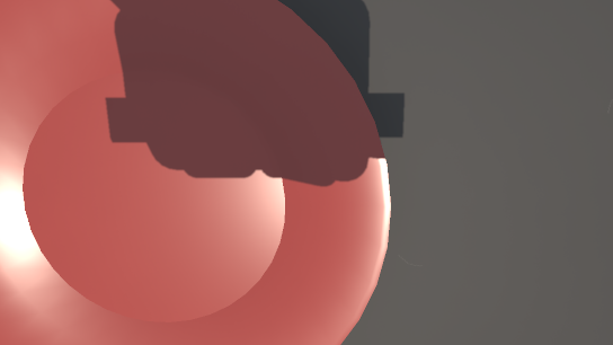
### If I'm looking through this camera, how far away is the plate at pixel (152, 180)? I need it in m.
I'd say 0.213m.

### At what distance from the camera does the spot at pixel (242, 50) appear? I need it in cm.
Somewhere near 19.2cm.

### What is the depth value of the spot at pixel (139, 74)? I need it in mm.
It's 202mm away.

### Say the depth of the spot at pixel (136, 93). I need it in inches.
It's 8.0in away.

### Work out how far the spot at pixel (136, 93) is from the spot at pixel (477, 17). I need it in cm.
Approximately 13.4cm.

